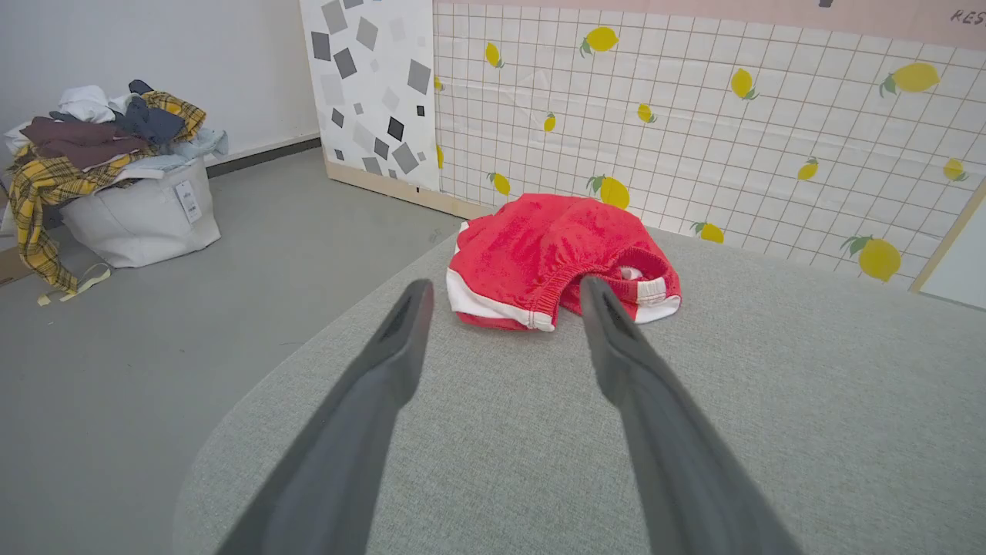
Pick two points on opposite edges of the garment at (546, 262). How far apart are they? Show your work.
Actual size ≈ 19.0 cm
Opposite edges: (451, 262), (669, 262)
Apparent size = 669 - 451 = 218 px
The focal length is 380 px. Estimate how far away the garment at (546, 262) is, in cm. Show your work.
Depth = focal length × actual size / apparent size = 380 × 19.0 / 218 = 33.1 cm
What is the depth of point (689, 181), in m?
0.895
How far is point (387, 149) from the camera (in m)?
1.291
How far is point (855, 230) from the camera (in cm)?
77.6
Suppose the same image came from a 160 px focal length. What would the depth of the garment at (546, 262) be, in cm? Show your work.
Depth = focal length × actual size / apparent size = 160 × 19.0 / 218 = 13.9 cm
